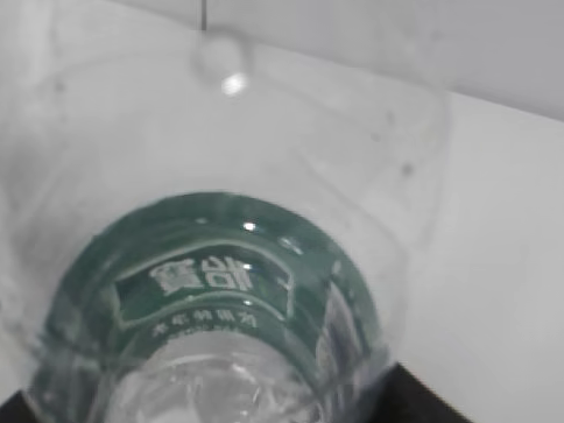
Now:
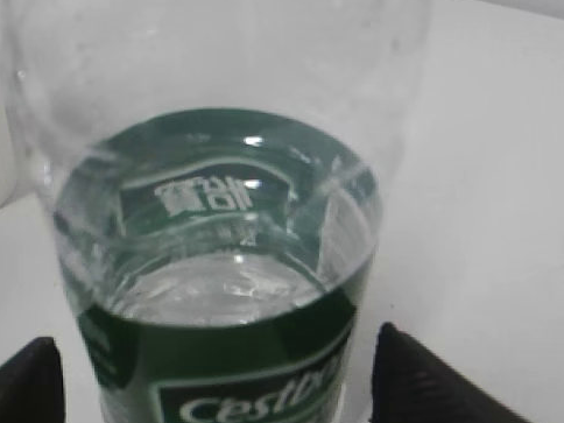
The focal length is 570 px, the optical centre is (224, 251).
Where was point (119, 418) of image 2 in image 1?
out of view
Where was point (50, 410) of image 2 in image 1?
on the gripper
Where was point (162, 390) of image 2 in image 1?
moved
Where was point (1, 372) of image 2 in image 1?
on the gripper
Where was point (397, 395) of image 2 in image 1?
on the gripper
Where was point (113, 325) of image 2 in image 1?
on the gripper
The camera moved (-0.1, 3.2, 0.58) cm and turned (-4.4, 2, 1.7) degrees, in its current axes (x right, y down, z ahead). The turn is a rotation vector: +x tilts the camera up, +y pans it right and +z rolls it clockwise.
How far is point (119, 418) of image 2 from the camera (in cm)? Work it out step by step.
Same point in image 1: out of view, so can't triangulate
Estimated depth ≈ 11.3 cm
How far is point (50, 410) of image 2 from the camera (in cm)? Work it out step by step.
Same point in image 1: it moves with the camera, so can't triangulate
Estimated depth ≈ 11.1 cm
